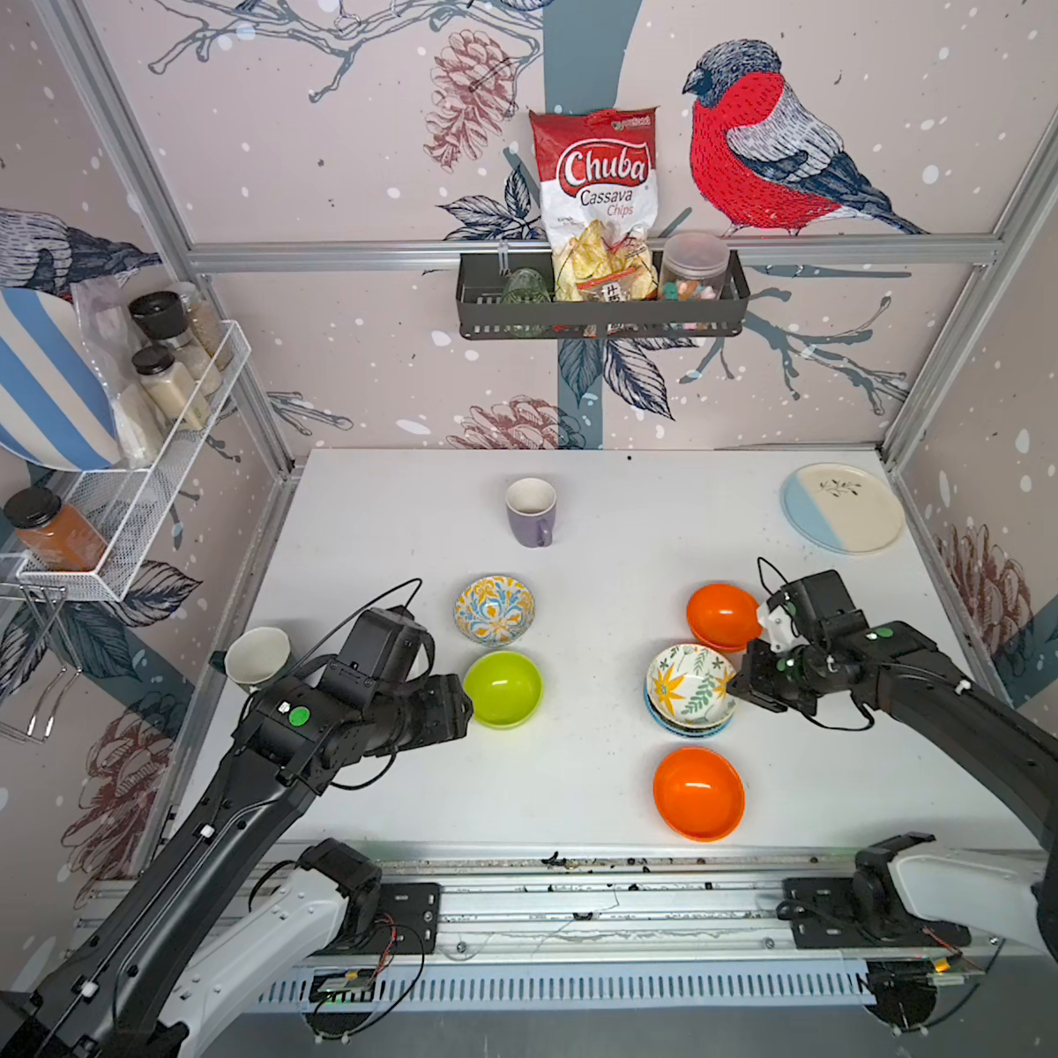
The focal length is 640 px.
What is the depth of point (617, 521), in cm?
111.8
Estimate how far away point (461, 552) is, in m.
1.09
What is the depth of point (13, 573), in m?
0.63
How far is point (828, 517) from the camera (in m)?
1.14
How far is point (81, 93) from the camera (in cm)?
76.2
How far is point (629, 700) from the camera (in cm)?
92.4
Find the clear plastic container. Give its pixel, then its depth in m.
(695, 262), 0.830 m
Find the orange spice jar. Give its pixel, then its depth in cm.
(49, 535), 62.2 cm
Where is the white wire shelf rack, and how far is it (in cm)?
(118, 501), 75.7 cm
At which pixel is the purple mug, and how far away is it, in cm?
(531, 502), 110.1 cm
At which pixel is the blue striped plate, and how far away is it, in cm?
(25, 361), 68.1 cm
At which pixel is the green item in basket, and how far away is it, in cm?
(517, 291), 93.4 cm
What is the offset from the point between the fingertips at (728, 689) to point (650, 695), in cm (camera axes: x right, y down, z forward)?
-10.6, 0.5, -1.1
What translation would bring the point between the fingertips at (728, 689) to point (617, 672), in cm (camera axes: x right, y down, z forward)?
-13.7, 0.4, 10.2
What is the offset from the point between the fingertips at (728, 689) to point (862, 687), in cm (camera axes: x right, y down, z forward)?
6.4, -6.8, -23.6
